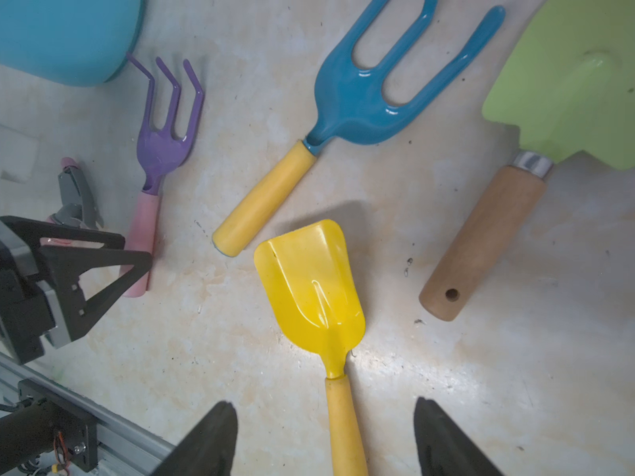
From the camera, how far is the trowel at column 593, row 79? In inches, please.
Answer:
4.7 in from the camera.
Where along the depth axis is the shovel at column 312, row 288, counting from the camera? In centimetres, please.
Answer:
18.6 cm.
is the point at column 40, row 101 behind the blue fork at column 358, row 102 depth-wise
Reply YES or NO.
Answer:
YES
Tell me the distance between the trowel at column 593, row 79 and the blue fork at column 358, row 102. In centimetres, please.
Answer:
It comes to 11.2 cm.
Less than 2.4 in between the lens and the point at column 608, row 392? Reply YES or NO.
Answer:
NO
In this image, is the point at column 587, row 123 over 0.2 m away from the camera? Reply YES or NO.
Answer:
NO
